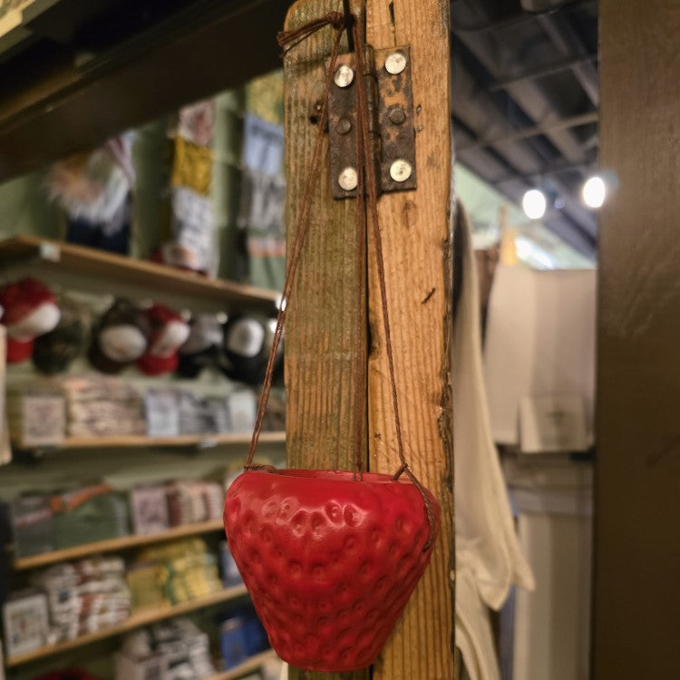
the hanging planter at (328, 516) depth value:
44 cm
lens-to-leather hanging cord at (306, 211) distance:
50 cm
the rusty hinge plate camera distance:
52 cm
